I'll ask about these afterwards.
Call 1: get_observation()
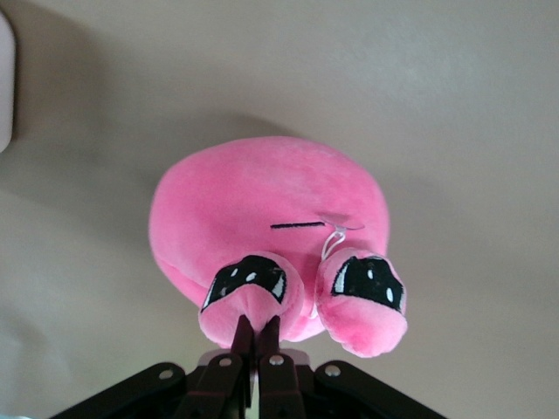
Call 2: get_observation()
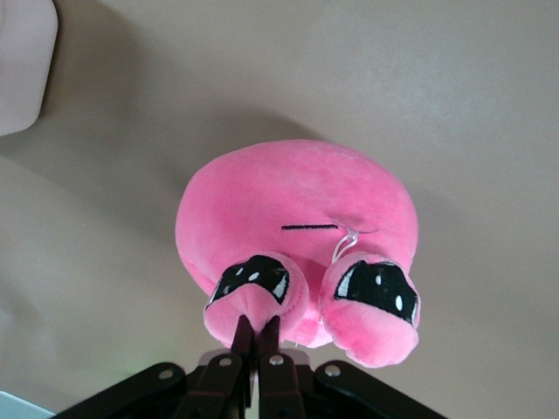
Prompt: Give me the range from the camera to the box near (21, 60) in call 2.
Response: Maybe 360 millimetres.

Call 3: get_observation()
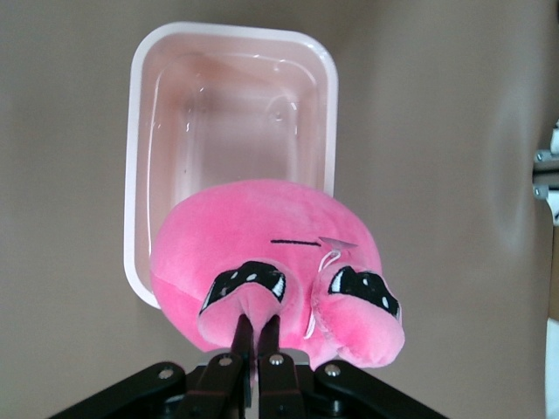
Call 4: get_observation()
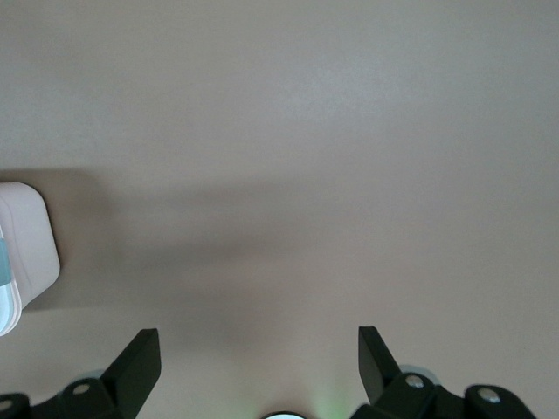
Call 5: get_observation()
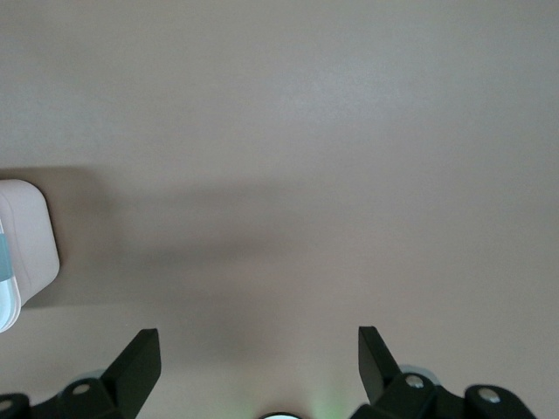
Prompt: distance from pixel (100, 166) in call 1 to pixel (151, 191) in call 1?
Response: It comes to 74 millimetres.

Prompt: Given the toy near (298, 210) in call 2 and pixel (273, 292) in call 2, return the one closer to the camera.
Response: The closer one is pixel (273, 292) in call 2.

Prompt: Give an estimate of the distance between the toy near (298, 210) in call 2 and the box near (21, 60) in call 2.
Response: About 348 millimetres apart.

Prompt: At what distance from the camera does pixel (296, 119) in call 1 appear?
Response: 403 millimetres, roughly.

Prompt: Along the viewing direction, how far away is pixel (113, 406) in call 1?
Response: Looks like 94 millimetres.

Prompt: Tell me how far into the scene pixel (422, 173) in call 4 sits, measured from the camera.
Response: Pixel (422, 173) in call 4 sits about 559 millimetres away.

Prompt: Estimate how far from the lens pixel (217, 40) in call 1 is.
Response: Roughly 378 millimetres from the viewpoint.

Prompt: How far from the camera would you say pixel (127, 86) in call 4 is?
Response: I'd say 537 millimetres.

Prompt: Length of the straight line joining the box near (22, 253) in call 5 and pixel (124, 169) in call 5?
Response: Estimated: 192 millimetres.

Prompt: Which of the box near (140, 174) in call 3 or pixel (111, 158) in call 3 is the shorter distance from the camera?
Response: The closer one is the box near (140, 174) in call 3.

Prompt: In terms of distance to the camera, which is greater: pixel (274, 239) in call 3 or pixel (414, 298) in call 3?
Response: The more distant is pixel (414, 298) in call 3.

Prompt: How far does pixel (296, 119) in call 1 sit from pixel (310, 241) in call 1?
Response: Roughly 168 millimetres.

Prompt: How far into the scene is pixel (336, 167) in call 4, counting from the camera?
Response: Looks like 560 millimetres.

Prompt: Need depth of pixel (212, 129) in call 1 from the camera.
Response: Its depth is about 417 millimetres.

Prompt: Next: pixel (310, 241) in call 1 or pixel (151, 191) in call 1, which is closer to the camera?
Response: That's pixel (310, 241) in call 1.

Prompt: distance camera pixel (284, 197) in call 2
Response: About 269 millimetres.

